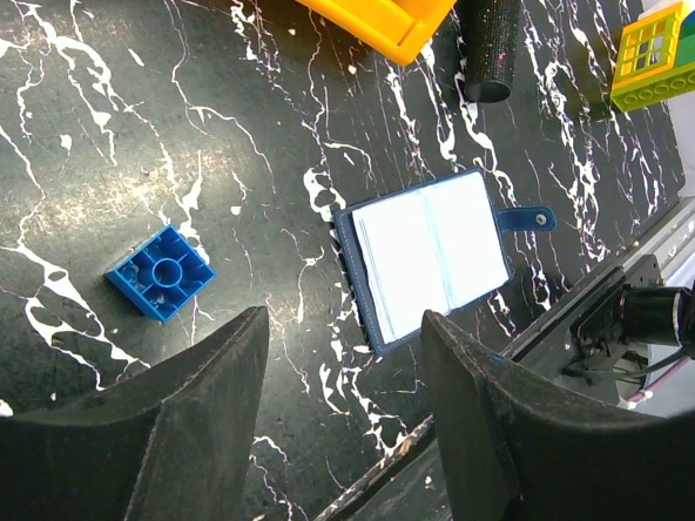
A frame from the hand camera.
depth at the spot at pixel column 587, row 62 ... 19.9 in
the spot at pixel column 98, row 93-the spot at pixel column 230, row 15 closer to camera ... the spot at pixel column 98, row 93
the spot at pixel column 117, row 29 depth (from camera) ... 9.5 in
Distance (the spot at pixel column 587, row 62, the spot at pixel column 230, row 15) ... 16.3 in
